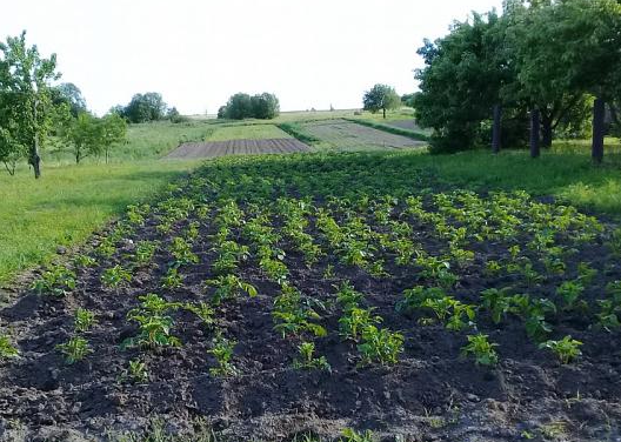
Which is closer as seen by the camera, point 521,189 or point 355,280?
point 355,280

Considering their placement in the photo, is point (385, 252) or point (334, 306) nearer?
point (334, 306)

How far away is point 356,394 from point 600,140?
14169 mm

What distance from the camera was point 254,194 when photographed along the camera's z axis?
15.0 meters

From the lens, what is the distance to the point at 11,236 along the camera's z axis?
410 inches

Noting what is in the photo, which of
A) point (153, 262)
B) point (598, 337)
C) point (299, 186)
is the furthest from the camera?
point (299, 186)

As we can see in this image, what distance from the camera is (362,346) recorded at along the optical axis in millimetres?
4908

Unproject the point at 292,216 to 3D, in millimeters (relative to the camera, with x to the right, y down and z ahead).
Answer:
(-350, -78, 11142)

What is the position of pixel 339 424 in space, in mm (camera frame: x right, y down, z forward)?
(186, 1363, 4069)

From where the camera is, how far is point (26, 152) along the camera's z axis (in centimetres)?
2701

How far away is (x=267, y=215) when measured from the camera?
11915mm

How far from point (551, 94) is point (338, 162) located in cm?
855

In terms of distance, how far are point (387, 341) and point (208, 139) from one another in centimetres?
6095

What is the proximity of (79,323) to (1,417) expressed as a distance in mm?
1655

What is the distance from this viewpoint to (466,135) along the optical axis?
83.6 ft

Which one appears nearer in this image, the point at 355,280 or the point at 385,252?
the point at 355,280

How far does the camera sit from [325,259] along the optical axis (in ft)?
27.5

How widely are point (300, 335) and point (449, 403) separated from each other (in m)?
1.65

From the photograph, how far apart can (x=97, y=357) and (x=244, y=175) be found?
14.8 meters

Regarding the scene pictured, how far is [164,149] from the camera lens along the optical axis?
52.2m

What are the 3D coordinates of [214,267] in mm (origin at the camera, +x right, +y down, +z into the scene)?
(-1250, 603, 7727)

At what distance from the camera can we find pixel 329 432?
3.95m

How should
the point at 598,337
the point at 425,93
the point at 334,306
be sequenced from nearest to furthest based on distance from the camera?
the point at 598,337, the point at 334,306, the point at 425,93
